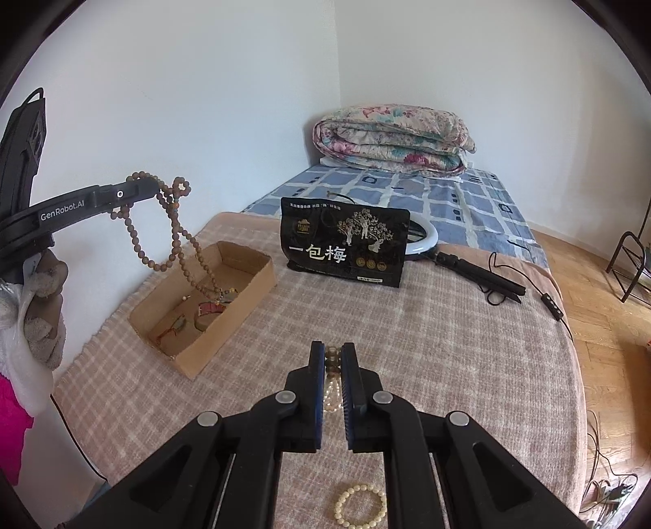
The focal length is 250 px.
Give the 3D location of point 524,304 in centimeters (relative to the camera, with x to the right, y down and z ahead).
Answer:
(40.4, 4.4, 39.8)

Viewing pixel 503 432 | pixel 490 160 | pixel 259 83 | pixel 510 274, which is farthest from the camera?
pixel 490 160

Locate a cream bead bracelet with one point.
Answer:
(360,505)

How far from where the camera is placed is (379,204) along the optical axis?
781mm

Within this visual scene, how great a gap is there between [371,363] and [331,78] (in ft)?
5.010

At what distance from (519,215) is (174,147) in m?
1.203

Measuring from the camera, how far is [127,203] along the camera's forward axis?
145mm

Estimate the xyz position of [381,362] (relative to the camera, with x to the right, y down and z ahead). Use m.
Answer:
(0.077, 0.114, 0.343)

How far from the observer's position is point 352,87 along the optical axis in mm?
1208

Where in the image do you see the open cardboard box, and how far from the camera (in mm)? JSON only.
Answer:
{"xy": [228, 325], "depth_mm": 372}

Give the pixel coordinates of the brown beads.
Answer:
(176,240)

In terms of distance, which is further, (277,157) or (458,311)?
(277,157)

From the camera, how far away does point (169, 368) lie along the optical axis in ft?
1.113

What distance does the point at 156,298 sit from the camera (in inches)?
15.58

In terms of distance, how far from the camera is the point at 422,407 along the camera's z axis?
0.284m

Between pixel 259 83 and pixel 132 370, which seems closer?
pixel 132 370

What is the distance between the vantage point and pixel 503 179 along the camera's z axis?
119.9 cm

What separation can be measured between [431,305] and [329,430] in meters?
0.274

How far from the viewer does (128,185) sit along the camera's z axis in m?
0.138

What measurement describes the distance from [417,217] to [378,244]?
301mm

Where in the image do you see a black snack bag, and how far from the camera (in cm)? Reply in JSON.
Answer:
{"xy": [345, 244], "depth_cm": 45.2}

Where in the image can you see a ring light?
(425, 240)

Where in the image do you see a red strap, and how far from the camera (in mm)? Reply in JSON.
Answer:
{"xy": [208, 307], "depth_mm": 360}
